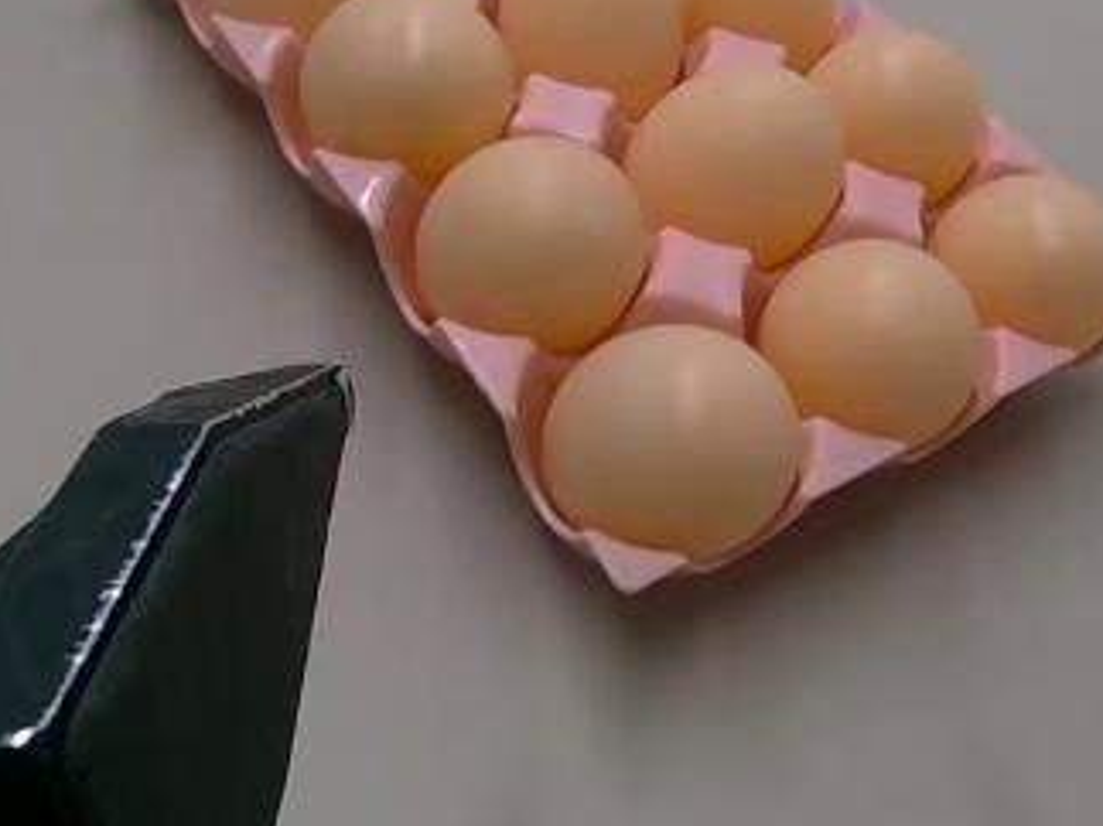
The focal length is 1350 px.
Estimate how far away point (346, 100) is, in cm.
24.8
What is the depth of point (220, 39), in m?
0.275
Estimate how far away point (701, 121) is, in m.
0.252
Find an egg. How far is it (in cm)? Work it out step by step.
Pixel: (674, 438)
Opposite edges: (550, 406), (796, 468)
Apparent size = sqrt((796 - 550)^2 + (468 - 406)^2) = 254 px
True size ≈ 4.1 cm
Depth = focal length * true size / apparent size = 1350 * 4.1 / 254 = 21.8 cm
